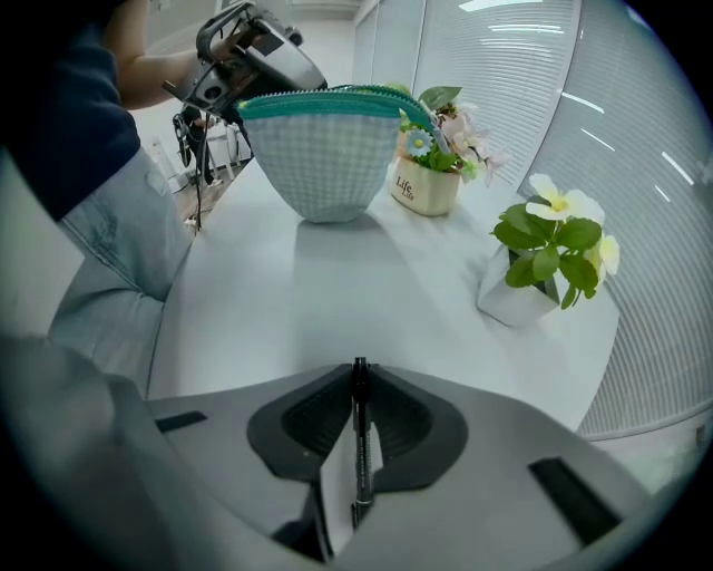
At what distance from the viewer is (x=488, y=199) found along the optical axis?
14.62 inches

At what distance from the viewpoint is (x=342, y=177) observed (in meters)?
0.150

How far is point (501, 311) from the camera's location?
146 millimetres

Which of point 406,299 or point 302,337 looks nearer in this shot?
point 302,337

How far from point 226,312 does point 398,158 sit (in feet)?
1.145

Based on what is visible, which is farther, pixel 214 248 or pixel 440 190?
pixel 440 190

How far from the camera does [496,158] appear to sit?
0.147 meters

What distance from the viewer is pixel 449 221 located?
0.274 m

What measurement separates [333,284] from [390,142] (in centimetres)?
14.8

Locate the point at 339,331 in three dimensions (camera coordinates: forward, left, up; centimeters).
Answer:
(15.2, 1.9, -4.5)

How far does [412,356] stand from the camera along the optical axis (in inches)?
5.56

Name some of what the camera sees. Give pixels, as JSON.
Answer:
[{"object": "black pen", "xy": [359, 446]}]

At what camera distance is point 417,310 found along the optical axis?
169 mm

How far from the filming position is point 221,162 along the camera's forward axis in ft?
6.847

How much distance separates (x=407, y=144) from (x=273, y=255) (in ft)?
0.753

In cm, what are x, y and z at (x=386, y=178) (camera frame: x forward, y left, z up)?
(36.2, -6.2, 24.8)

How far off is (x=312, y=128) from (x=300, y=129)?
0.033ft

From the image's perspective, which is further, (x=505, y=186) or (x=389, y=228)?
(x=505, y=186)
